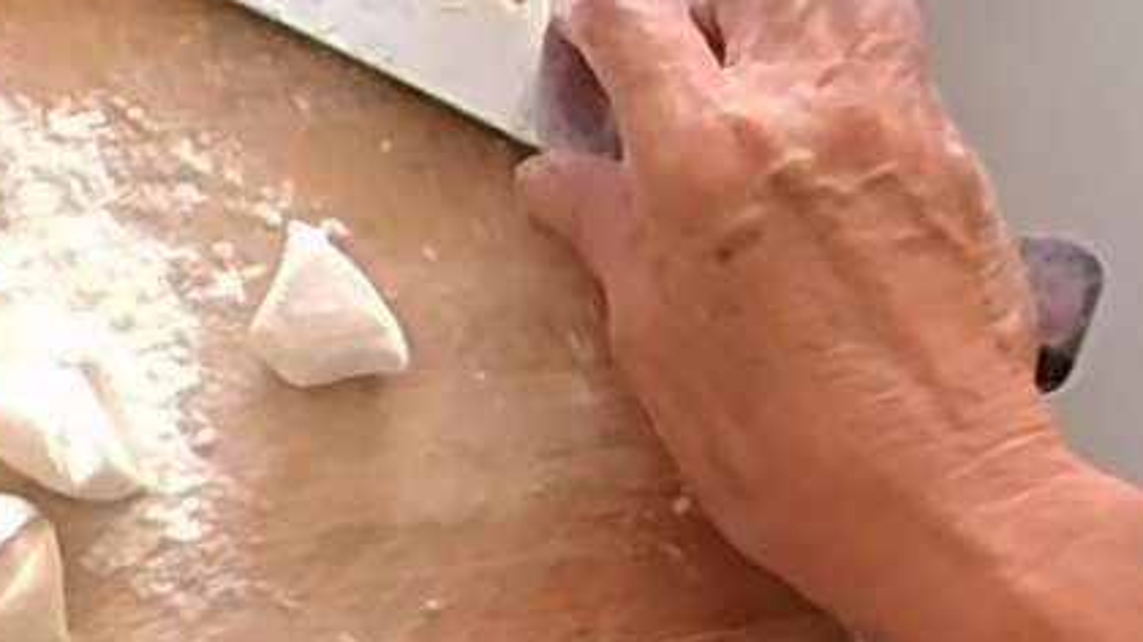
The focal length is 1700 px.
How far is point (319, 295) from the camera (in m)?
0.33
